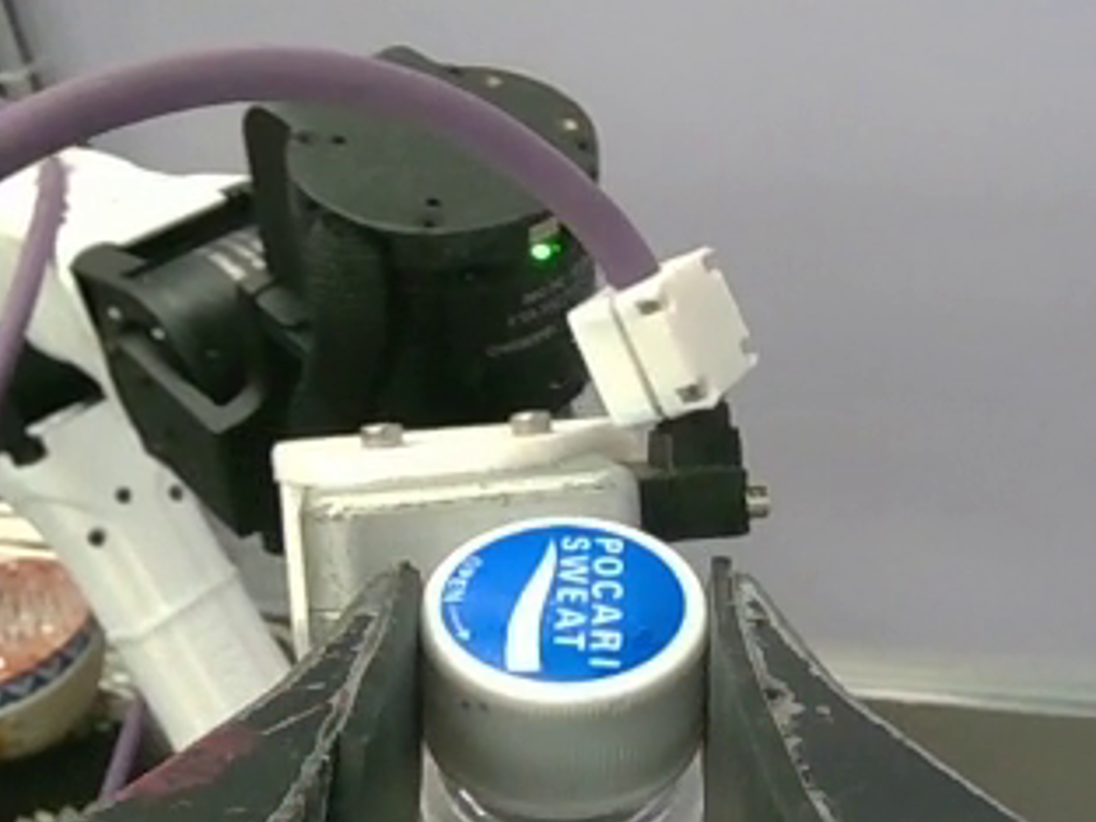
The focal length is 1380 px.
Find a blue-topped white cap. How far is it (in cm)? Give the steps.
Position in the image: (562, 634)
Edge pixels: (565, 519), (565, 820)
Apparent size = 820 - 519 = 301 px
Real size ≈ 3.0 cm
Distance = focal length * real size / apparent size = 1380 * 3.0 / 301 = 13.8 cm
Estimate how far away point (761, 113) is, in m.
0.678
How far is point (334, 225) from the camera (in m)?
0.236
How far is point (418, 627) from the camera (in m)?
0.131
